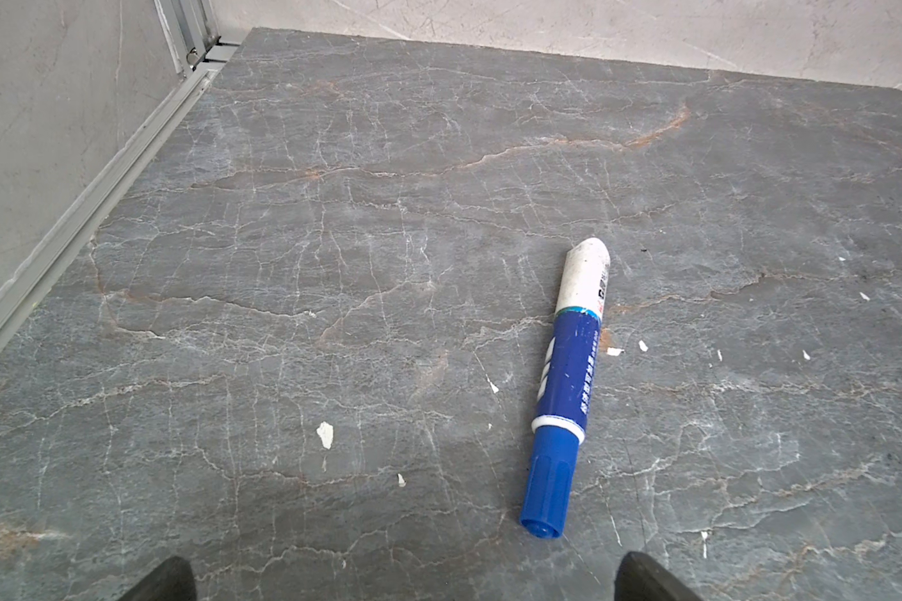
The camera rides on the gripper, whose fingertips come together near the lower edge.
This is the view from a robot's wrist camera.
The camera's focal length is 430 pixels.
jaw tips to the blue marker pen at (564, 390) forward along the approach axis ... 7 centimetres
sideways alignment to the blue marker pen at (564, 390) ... 6 centimetres right
